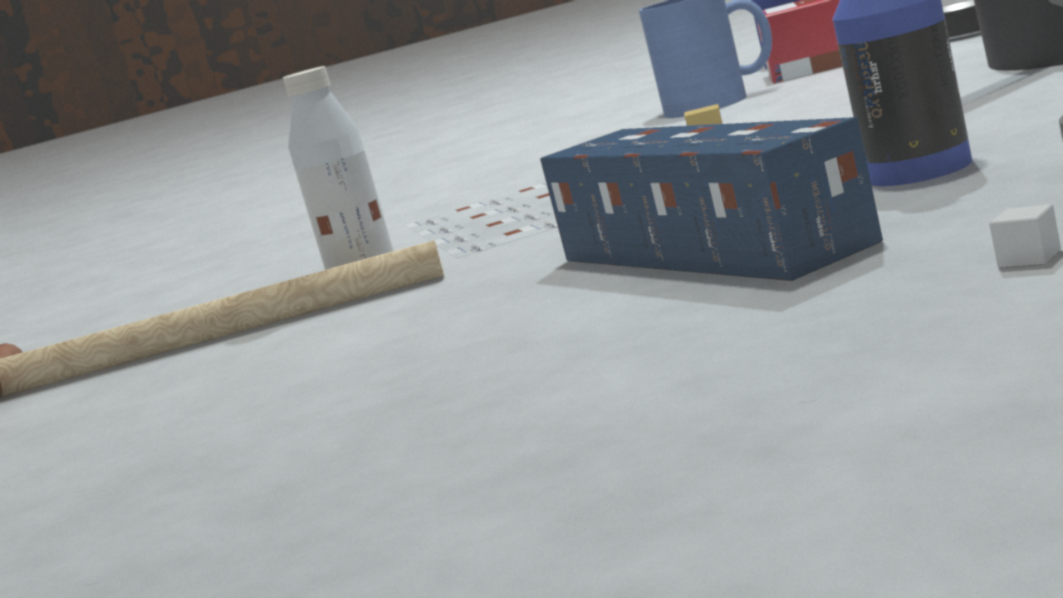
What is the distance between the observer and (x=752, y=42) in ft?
6.48

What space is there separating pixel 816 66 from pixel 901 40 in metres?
0.62

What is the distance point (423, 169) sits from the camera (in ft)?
5.27

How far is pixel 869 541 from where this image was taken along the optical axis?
0.47 metres

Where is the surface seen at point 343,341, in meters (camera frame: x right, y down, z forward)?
(-0.114, 0.026, 0.917)

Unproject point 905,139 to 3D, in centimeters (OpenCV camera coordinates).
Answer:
(22.8, -9.7, 92.5)

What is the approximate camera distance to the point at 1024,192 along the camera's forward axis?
83.8 centimetres

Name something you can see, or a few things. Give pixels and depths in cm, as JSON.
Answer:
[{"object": "box", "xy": [717, 198], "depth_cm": 81.3}, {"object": "block", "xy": [703, 116], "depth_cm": 135.2}]

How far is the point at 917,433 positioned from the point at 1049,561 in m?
0.12

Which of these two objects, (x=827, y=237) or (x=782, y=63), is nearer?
(x=827, y=237)

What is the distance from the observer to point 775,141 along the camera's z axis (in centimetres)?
78.9

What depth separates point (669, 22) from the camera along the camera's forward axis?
144.8 centimetres

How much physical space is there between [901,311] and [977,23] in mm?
880

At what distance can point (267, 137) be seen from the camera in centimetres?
252.2

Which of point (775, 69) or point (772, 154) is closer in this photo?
point (772, 154)

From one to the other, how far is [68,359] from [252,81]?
11.483 feet

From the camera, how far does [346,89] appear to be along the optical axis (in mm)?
3194
